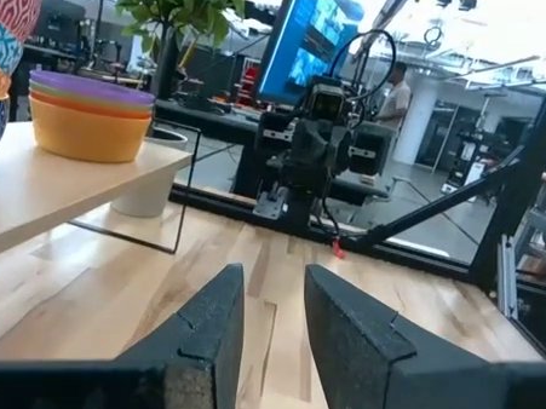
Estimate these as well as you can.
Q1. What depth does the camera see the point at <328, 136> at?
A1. 57.0 cm

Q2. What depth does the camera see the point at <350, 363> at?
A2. 7.5 cm

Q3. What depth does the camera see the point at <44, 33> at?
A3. 418.9 cm

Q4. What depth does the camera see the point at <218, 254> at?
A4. 58.9 cm

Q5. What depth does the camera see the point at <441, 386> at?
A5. 4.8 cm

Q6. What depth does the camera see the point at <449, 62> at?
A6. 410.1 cm

